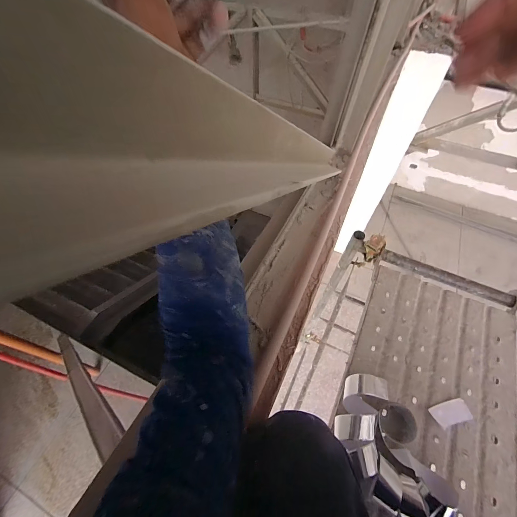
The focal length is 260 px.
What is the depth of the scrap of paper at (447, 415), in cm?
63.9
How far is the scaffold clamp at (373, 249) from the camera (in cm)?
89.4
